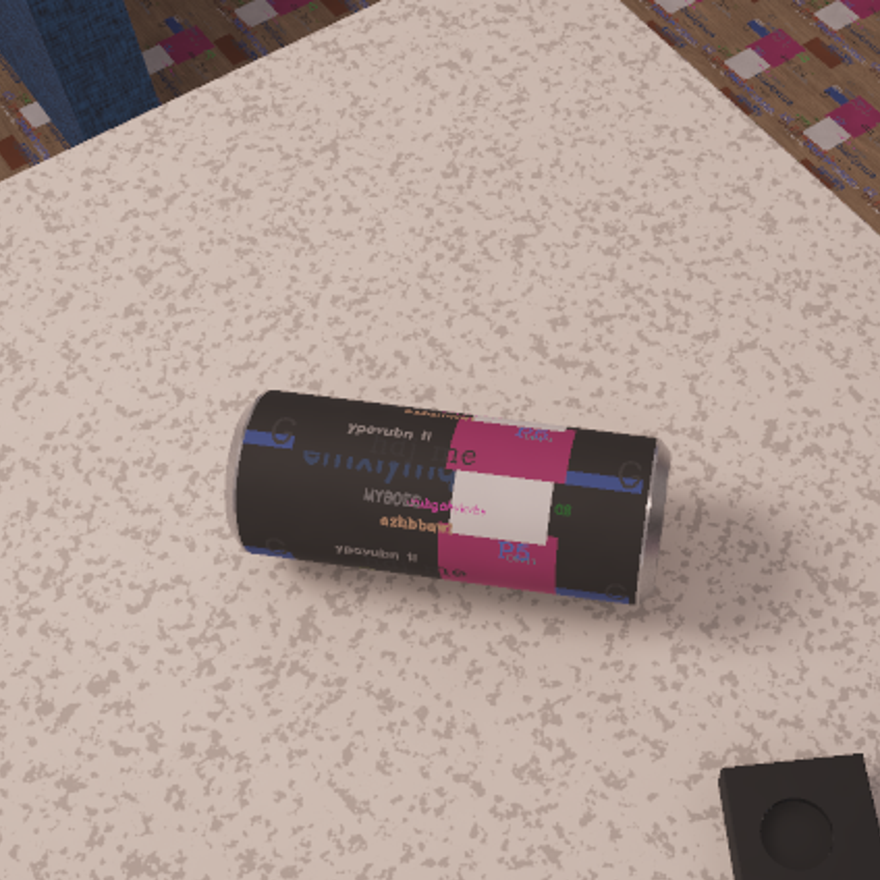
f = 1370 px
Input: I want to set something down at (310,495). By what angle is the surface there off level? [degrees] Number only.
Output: 41
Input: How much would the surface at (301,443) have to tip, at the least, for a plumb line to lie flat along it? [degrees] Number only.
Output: 83
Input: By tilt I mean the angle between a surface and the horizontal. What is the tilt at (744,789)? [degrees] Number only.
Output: 0
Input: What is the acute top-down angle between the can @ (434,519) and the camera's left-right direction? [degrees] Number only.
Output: 11
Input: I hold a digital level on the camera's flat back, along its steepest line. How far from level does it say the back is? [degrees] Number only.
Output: 33
